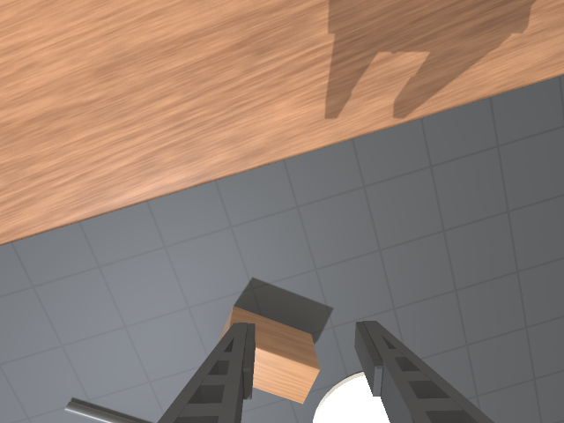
### What's the range from the camera to the block located at column 279, row 356? A rough figure will do.
Approximately 0.20 m

### State how much farther from the camera the spot at column 320, row 391 is than the spot at column 182, row 114. A rough figure will do.
Approximately 0.04 m

### The spot at column 359, row 81 or the spot at column 473, row 339, which one's closer?
The spot at column 359, row 81

### How much distance separates the camera from the spot at column 171, row 60? A rough figure will do.
Approximately 0.20 m

